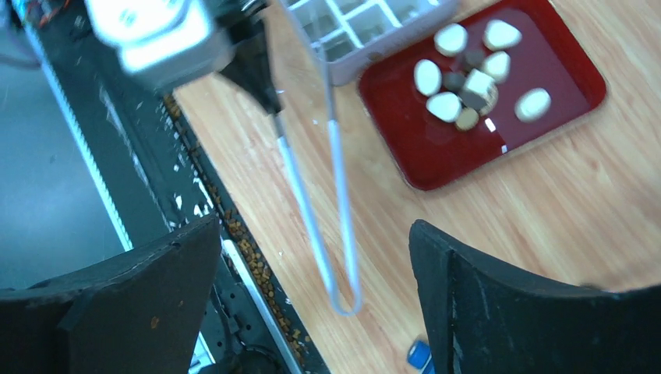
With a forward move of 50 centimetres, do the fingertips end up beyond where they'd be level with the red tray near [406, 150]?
Yes

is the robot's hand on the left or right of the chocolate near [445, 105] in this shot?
Left

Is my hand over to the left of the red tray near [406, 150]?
Yes

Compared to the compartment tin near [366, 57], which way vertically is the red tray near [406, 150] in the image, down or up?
Down

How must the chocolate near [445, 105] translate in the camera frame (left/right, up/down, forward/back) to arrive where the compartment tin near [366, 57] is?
8.7 centimetres to the left, then 5.6 centimetres up, then 0.5 centimetres forward

